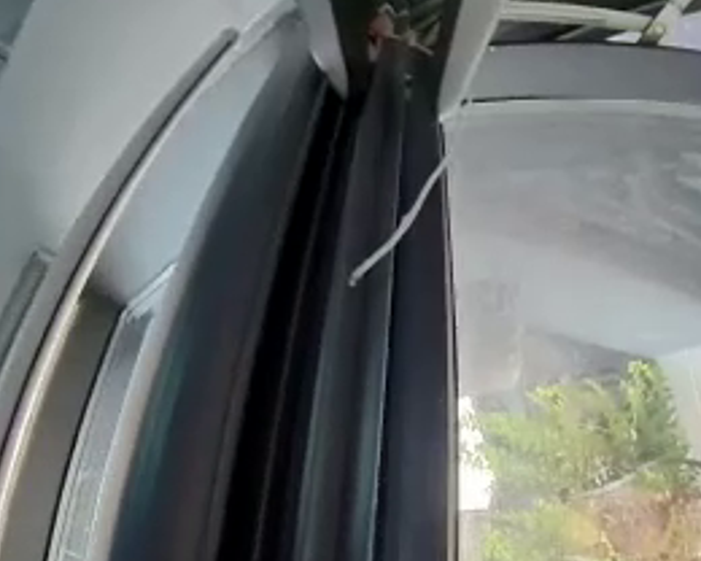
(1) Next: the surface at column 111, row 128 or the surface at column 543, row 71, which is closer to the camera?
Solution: surface at column 543, row 71
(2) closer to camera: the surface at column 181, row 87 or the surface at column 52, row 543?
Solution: surface at column 181, row 87
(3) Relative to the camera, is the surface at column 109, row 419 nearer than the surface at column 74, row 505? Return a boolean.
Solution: false
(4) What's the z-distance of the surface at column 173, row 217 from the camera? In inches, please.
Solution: 23.8
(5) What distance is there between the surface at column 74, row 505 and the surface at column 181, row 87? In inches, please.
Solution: 24.0
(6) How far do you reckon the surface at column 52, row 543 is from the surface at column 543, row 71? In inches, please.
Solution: 34.3
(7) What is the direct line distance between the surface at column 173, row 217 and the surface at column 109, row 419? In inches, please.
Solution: 13.7
